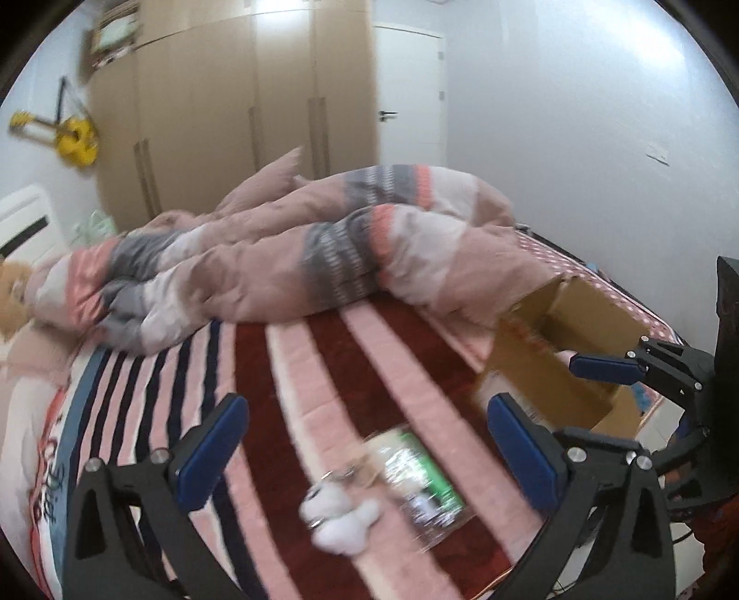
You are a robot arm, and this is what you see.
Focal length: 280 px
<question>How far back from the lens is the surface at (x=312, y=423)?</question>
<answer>Around 0.37 m</answer>
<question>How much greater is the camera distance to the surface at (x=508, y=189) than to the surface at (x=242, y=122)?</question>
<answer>Around 0.70 m</answer>
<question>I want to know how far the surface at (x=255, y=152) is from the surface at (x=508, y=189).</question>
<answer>Around 2.12 m</answer>
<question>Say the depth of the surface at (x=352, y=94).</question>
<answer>Around 1.63 m</answer>
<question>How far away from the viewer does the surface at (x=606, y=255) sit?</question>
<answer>Around 1.46 m</answer>
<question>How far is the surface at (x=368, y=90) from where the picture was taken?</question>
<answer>Around 1.65 m</answer>
